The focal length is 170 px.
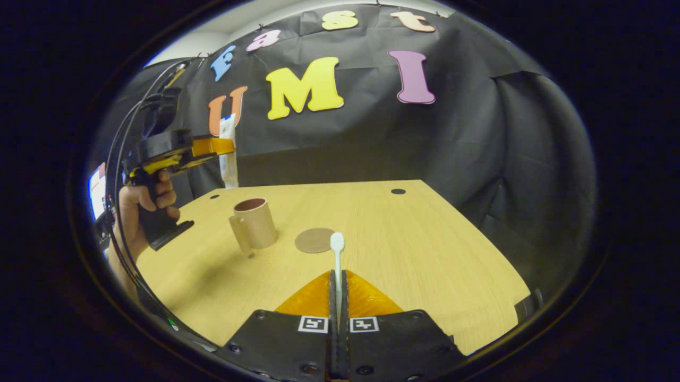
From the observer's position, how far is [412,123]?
0.59 metres

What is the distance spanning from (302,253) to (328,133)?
0.56 metres

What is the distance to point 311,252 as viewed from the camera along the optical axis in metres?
0.32

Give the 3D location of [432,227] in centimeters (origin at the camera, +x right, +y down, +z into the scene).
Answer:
(22.3, 8.7, 36.6)

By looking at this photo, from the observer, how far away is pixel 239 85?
64.7cm

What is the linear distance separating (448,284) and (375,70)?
82.9 centimetres

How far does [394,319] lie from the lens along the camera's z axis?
61mm

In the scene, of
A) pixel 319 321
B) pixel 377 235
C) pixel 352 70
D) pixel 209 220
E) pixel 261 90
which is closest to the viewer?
pixel 319 321

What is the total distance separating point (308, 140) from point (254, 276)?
626mm

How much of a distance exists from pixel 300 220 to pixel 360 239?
0.19m

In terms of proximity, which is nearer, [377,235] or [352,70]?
[377,235]

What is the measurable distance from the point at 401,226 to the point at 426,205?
0.16 meters

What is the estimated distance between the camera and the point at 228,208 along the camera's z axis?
22.35 inches

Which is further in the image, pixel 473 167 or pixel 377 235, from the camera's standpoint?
pixel 473 167

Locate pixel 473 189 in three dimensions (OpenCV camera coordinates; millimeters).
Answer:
(613, -36, 611)

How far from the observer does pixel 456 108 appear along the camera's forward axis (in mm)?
496

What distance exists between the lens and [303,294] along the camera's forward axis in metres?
0.10

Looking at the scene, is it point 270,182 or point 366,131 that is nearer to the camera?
point 366,131

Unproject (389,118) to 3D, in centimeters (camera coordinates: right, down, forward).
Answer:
(19.6, -35.4, 60.0)

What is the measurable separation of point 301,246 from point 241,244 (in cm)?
12.9

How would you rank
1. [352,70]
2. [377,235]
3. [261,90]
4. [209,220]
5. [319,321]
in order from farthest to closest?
[261,90]
[352,70]
[209,220]
[377,235]
[319,321]

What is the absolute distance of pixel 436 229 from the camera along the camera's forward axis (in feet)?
1.16

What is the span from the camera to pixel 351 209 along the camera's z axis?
1.659 ft
